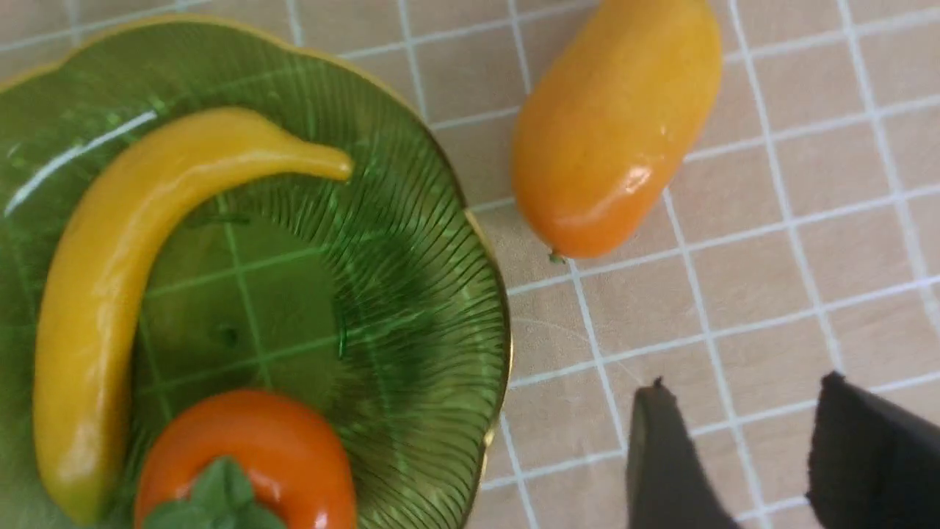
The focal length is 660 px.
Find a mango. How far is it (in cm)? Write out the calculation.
Location: (613, 126)
Endpoints: (546, 73), (680, 164)
Apparent size = √((680 - 546)² + (164 - 73)²) = 162 px
True size ≈ 6.8 cm
Depth = focal length · true size / apparent size = 660 · 6.8 / 162 = 27.7 cm
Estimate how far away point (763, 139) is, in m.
0.314
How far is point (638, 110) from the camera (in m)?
0.264
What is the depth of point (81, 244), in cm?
25.7
